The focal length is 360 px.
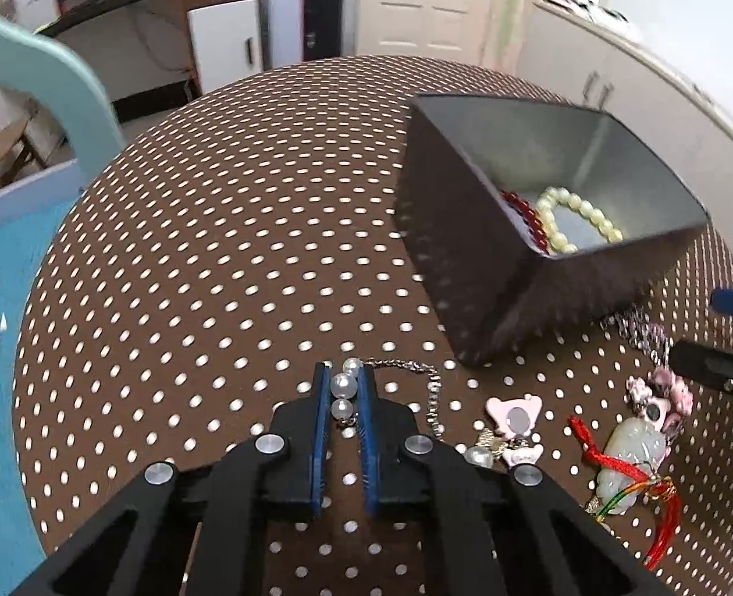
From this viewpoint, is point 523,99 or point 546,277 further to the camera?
point 523,99

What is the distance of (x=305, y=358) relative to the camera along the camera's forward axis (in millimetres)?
134

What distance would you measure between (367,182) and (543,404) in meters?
0.148

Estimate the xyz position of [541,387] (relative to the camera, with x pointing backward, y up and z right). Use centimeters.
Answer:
(-13.5, -3.8, 7.4)

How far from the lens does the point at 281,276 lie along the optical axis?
0.155 meters

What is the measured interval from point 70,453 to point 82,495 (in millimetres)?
19

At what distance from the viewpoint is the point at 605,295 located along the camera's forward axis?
0.127 metres

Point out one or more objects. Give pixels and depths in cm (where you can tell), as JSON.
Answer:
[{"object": "white pearl-and-silver-chain necklace", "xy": [345, 388]}, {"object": "grey rectangular metal tin", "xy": [487, 272], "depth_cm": 10.6}]

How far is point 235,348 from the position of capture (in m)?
0.134

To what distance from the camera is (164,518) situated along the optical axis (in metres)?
0.051

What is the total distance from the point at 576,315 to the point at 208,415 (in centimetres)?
15.2

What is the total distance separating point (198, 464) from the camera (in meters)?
0.106

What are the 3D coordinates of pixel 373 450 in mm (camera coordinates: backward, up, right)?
(-79, -36, 2)

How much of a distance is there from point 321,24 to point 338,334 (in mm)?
1620

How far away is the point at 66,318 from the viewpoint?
0.426 ft

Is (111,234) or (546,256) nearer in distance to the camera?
(546,256)

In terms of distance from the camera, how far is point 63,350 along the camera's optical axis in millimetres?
120

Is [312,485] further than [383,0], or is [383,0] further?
[383,0]
